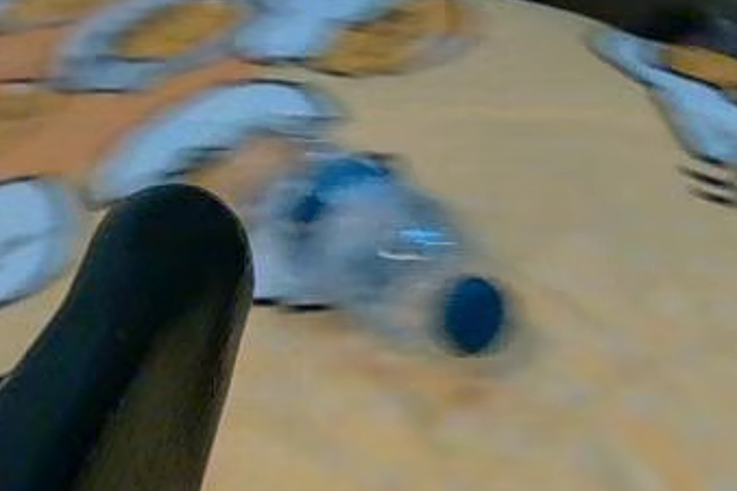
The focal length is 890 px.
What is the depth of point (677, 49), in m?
0.56
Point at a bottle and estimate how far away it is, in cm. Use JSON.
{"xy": [345, 236], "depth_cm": 37.7}
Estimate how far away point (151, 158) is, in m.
0.54
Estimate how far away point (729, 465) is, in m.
0.32
